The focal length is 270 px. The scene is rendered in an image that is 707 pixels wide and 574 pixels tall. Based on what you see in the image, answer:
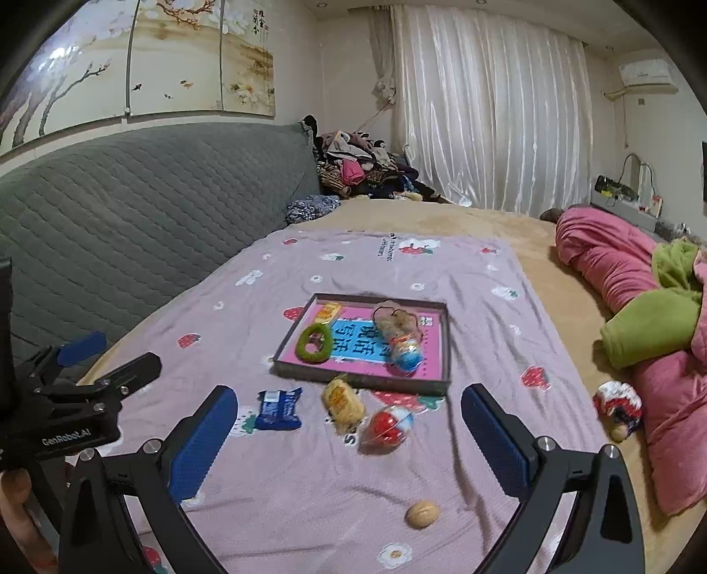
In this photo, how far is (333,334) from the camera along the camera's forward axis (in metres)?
0.558

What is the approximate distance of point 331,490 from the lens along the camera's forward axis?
274 mm

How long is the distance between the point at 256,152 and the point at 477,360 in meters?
1.317

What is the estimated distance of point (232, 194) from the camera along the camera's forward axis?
995mm

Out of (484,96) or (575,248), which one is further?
(484,96)

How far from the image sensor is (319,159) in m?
1.820

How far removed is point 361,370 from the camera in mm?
465

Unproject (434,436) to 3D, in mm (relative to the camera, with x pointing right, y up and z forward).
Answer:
(115, -178, 335)

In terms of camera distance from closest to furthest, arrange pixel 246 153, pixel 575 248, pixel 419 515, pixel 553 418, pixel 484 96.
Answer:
pixel 419 515, pixel 553 418, pixel 575 248, pixel 246 153, pixel 484 96

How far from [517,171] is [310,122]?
78.45 inches

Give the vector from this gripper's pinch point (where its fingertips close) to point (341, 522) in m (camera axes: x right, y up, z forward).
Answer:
(-0.012, -0.205, 0.108)

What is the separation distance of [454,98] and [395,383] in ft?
8.711

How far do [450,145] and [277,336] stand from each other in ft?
8.016

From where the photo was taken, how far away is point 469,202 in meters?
2.170

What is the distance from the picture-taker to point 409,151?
2.238 meters

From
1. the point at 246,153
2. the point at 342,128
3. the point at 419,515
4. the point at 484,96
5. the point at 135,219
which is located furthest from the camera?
the point at 342,128

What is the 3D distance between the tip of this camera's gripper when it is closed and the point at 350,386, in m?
0.325

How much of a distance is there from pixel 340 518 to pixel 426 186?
236.7cm

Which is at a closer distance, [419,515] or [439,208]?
[419,515]

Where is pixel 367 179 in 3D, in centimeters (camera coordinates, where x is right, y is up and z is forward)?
(12.1, 94.6, 182.1)

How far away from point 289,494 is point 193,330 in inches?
17.80

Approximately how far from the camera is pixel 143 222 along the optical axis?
613mm

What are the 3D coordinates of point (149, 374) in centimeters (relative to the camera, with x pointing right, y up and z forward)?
(-13.2, -4.3, 13.8)

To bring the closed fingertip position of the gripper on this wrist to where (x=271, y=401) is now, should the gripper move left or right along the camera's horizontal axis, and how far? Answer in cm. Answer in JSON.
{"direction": "left", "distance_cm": 12.3}

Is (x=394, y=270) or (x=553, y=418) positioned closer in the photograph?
(x=553, y=418)

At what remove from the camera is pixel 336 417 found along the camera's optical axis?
367 millimetres

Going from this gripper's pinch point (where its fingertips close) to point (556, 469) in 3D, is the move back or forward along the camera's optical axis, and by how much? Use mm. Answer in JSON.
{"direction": "back", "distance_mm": 78}
